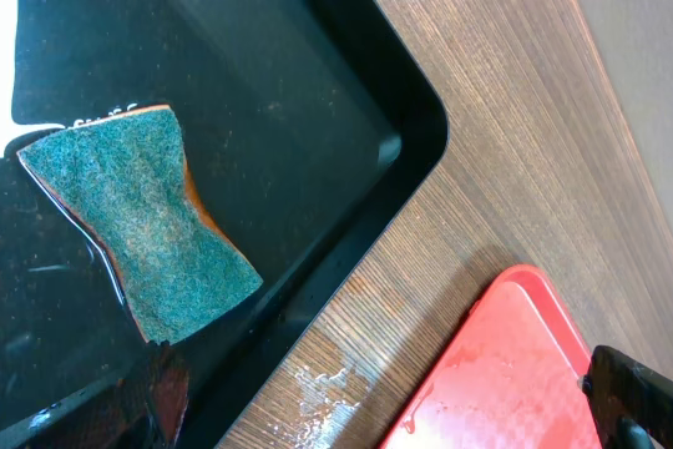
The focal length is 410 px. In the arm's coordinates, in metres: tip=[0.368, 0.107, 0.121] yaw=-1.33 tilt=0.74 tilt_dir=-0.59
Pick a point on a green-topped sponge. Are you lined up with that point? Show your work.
Green-topped sponge: pixel (106, 164)
Where the gripper would land if it went straight down: (253, 301)
Gap right in the picture: about -0.055 m
Gap up in the picture: about 0.056 m
Picture right, in the arm's axes = (cos(yaw), sin(yaw)) = (cos(-1.33), sin(-1.33)) = (0.238, -0.971)
Picture up, in the arm's axes = (-sin(yaw), cos(yaw)) = (0.971, 0.238)
Move = gap right * picture right + gap up * picture up = -0.055 * (0.238, -0.971) + 0.056 * (0.971, 0.238) = (0.041, 0.067) m
Goal = tip + move = (0.368, 0.107) + (0.041, 0.067) = (0.409, 0.174) m
Length of the move = sqrt(0.041^2 + 0.067^2) = 0.079 m
Lined up (within 0.02 m)? 0.079 >= 0.02, so no
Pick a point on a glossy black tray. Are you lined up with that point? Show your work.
Glossy black tray: pixel (289, 80)
Where the gripper would land if it went straight down: (253, 301)
Gap right in the picture: about 0.025 m
Gap up in the picture: about 0.112 m
Picture right, in the arm's axes = (cos(yaw), sin(yaw)) = (cos(-1.33), sin(-1.33)) = (0.238, -0.971)
Picture up, in the arm's axes = (-sin(yaw), cos(yaw)) = (0.971, 0.238)
Move = gap right * picture right + gap up * picture up = 0.025 * (0.238, -0.971) + 0.112 * (0.971, 0.238) = (0.115, 0.002) m
Goal = tip + move = (0.368, 0.107) + (0.115, 0.002) = (0.483, 0.109) m
Length of the move = sqrt(0.115^2 + 0.002^2) = 0.115 m
Lined up (within 0.02 m)? 0.115 >= 0.02, so no
